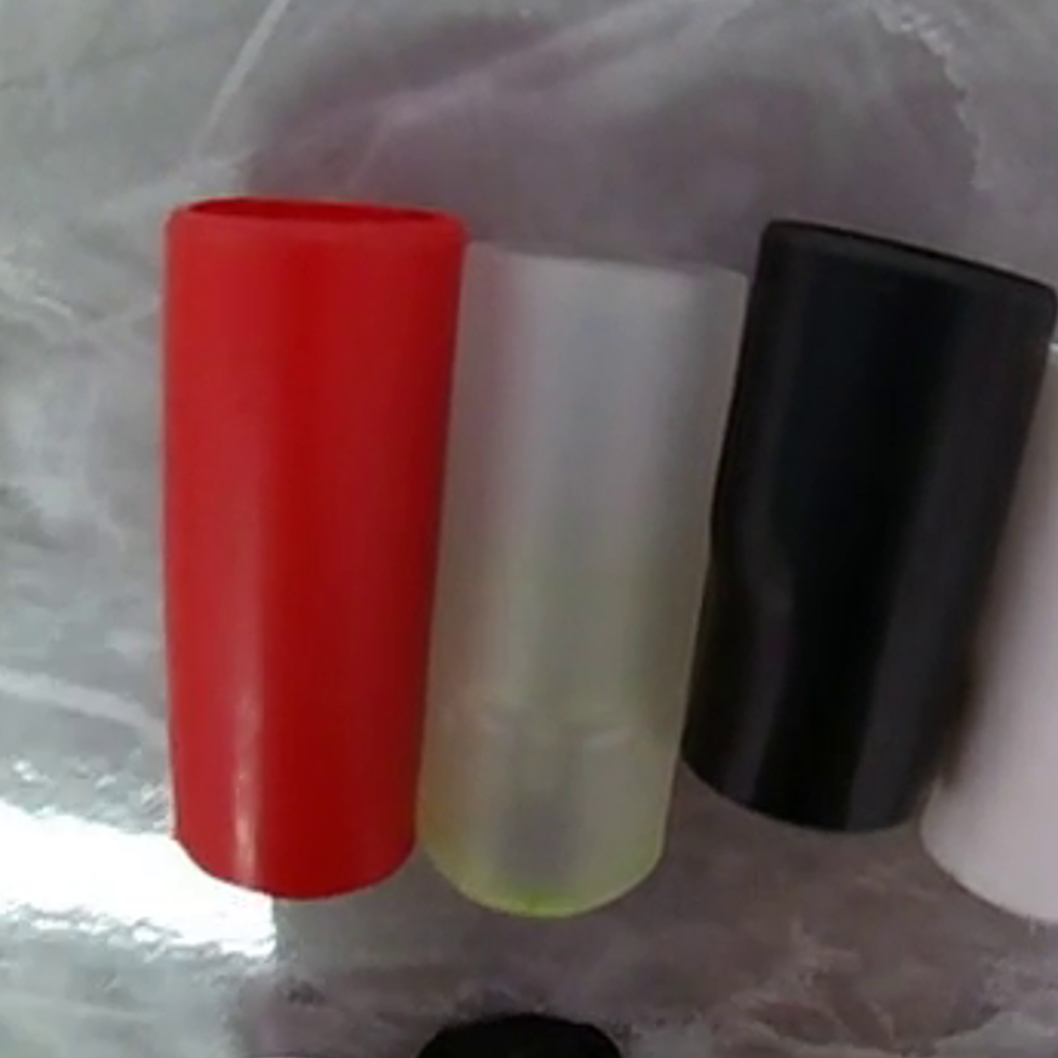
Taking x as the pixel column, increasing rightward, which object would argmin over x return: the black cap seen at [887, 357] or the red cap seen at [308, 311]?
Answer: the red cap
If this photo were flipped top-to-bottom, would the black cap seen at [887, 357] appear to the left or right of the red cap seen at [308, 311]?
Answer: right
